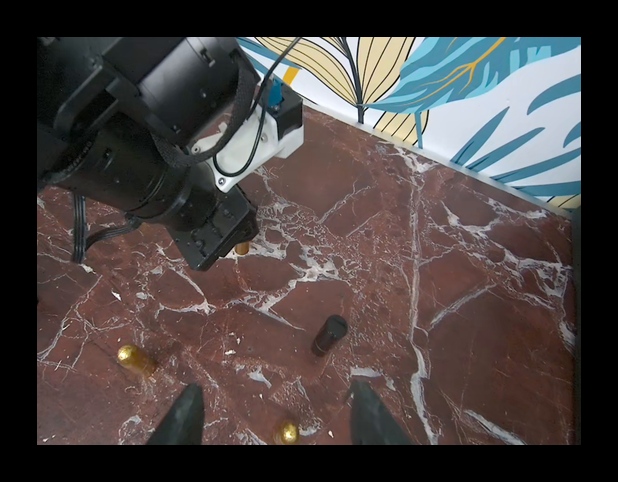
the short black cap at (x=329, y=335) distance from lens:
0.296 meters.
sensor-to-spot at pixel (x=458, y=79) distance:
0.469 meters.
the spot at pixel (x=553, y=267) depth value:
0.471 meters.
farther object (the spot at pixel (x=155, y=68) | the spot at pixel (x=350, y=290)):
The spot at pixel (x=350, y=290).
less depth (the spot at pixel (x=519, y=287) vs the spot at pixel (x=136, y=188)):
The spot at pixel (x=136, y=188).
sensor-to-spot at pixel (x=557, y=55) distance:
0.411 meters.
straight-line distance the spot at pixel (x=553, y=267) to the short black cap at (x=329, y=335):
0.362 meters.
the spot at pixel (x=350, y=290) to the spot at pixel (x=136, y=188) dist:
0.283 meters.
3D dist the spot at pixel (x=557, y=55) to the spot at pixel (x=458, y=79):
0.108 meters.
